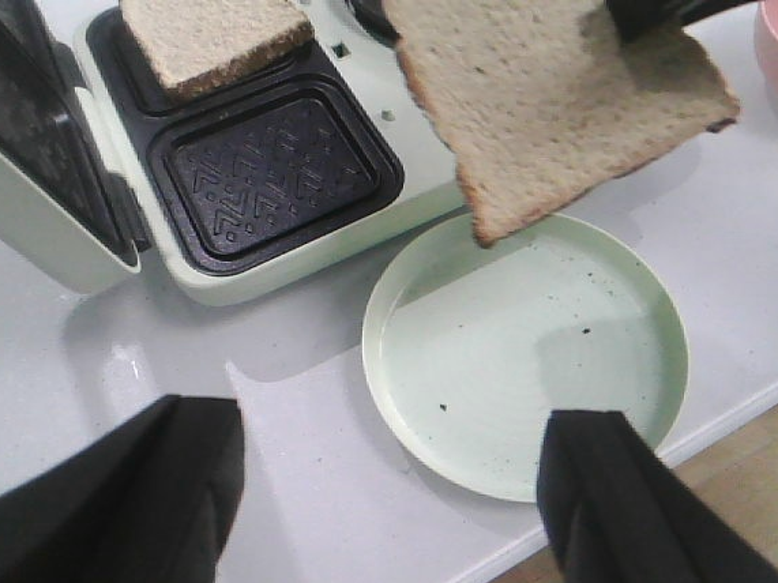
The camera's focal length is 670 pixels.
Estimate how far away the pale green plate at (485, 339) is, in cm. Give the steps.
Physical size ~ 18.3 cm
Edge pixels: (380, 409), (662, 284)
Size in the image = sqrt((662 - 380)**2 + (409 - 284)**2) = 308 px
Distance = focal length * physical size / size in the image = 670 * 18.3 / 308 = 39.8 cm
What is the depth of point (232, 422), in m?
0.106
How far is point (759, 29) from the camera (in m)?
0.453
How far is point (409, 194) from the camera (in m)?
0.393
